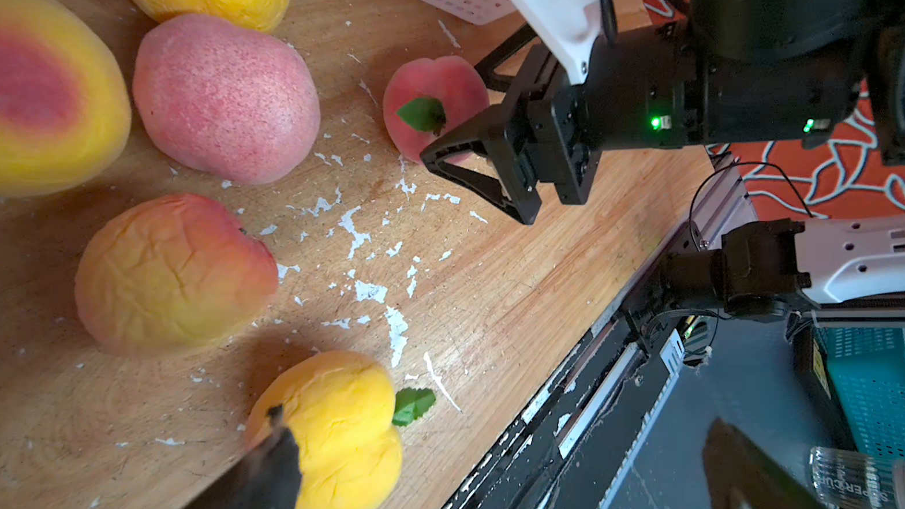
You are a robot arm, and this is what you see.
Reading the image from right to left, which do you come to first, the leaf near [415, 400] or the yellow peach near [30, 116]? the leaf
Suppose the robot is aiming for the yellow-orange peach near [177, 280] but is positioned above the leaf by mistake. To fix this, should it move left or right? left
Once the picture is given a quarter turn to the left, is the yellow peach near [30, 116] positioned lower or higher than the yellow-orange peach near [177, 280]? lower
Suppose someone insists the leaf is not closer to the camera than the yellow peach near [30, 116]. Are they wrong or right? right
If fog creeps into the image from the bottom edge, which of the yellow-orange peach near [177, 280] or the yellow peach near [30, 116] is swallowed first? the yellow-orange peach
